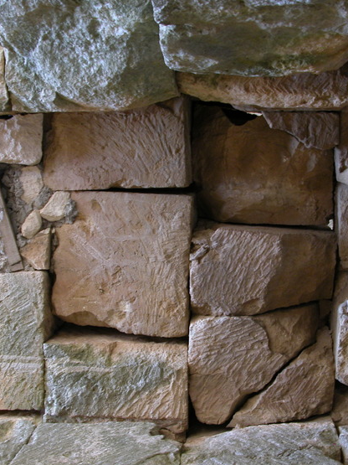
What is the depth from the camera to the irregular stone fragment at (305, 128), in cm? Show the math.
Edge pixels: (264, 118), (339, 119)
Physical size across the line of sight: about 30.5 cm
Size in the image = sqrt((339 - 264)^2 + (119 - 118)^2) = 75 px
Focal length: about 680 px
Depth = focal length * physical size / size in the image = 680 * 30.5 / 75 = 276.5 cm
